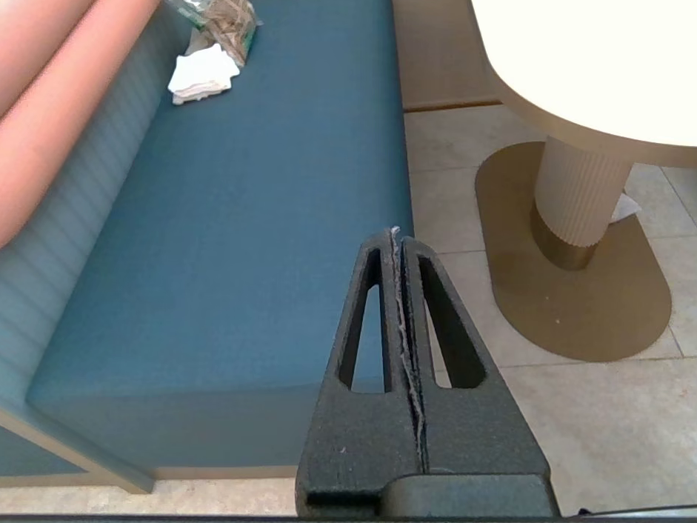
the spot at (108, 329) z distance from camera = 65.8 centimeters
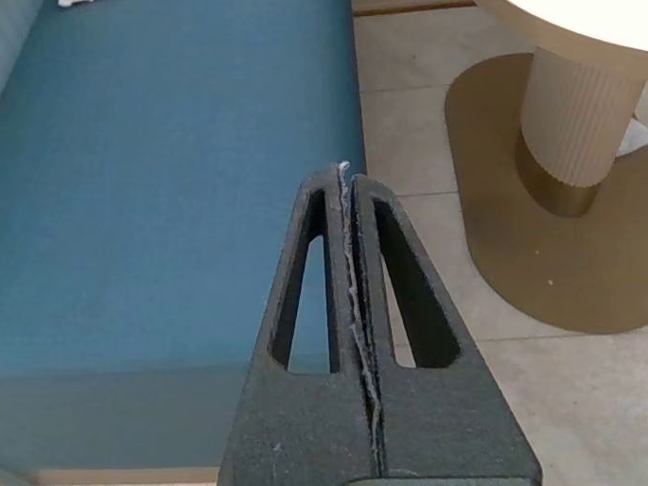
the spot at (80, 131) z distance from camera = 77.6 centimeters
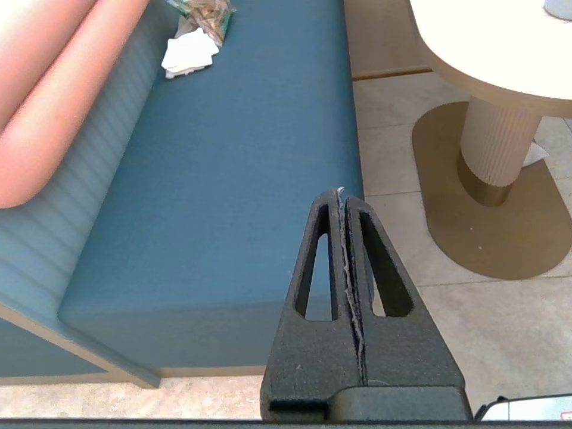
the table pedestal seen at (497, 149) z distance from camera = 98.1 centimeters
